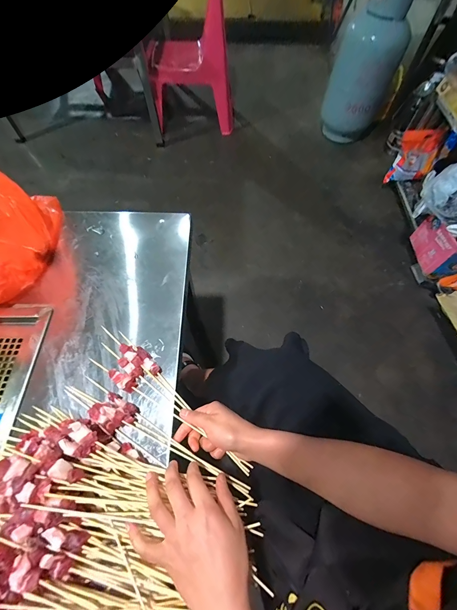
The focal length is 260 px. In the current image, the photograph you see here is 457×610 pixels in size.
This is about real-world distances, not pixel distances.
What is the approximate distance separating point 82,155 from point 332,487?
1994 mm

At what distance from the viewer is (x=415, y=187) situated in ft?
4.134

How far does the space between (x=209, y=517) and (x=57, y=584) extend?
6.49 inches

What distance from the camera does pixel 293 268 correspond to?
122.6 centimetres

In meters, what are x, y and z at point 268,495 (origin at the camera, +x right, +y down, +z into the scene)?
(0.059, 0.273, 0.372)

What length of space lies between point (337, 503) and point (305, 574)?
9.8 centimetres

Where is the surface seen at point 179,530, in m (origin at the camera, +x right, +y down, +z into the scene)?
(-0.050, 0.232, 0.270)

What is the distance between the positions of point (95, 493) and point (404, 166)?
5.315ft

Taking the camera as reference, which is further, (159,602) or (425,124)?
(425,124)

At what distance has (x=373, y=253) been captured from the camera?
1.228 meters

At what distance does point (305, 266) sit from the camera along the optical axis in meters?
1.202

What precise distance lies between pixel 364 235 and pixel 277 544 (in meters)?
1.292

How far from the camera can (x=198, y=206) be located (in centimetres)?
136.2

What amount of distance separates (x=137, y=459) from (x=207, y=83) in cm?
186.2

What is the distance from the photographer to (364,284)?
3.791ft

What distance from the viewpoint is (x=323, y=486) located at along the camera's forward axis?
310 millimetres

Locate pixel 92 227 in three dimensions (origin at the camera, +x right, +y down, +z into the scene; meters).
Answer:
(-0.285, -0.163, 0.560)

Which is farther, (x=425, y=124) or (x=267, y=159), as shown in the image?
(x=267, y=159)

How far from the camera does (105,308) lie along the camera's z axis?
48.1cm

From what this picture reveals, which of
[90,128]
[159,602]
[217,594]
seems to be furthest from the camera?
[90,128]

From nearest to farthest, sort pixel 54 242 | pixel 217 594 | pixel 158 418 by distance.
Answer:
pixel 217 594, pixel 158 418, pixel 54 242

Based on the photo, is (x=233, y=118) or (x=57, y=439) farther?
(x=233, y=118)

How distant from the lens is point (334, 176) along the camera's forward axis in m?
1.465
